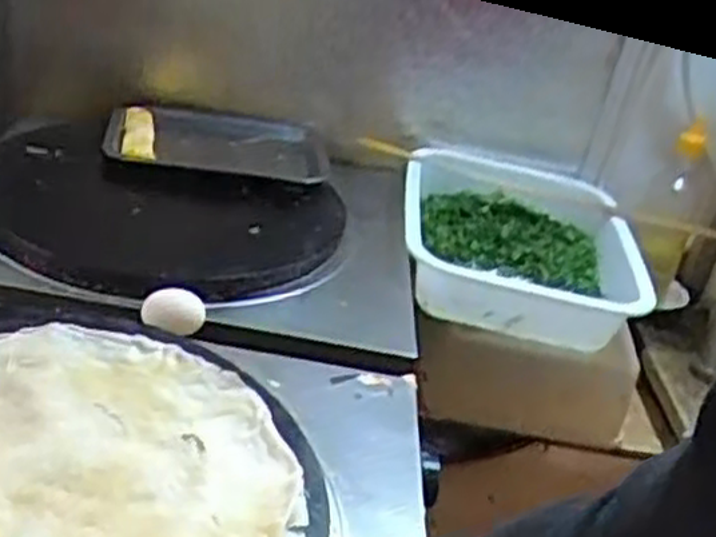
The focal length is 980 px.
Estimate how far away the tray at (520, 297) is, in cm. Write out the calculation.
Opposite edges: (403, 223), (652, 281)
Real span: about 28.7 cm
Span in pixels = sqrt((652 - 403)^2 + (281 - 223)^2) = 256 px
Distance from the camera = focal length * real span / span in pixels = 980 * 28.7 / 256 = 109.9 cm
